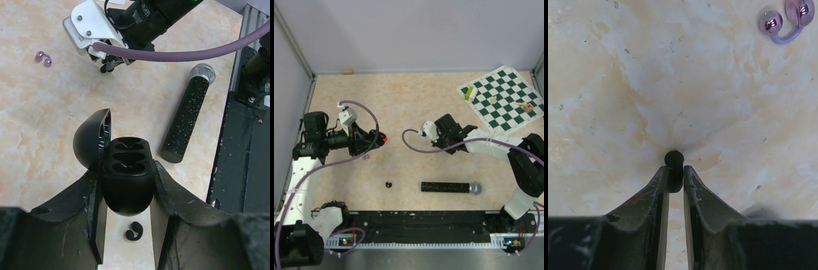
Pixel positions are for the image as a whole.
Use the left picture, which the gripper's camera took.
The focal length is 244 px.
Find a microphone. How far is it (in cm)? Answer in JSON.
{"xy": [185, 118], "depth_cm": 42.8}
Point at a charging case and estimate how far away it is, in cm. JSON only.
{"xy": [128, 197], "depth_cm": 10.0}
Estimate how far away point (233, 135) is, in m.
0.486
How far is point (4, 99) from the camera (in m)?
0.386
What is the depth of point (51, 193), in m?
0.343
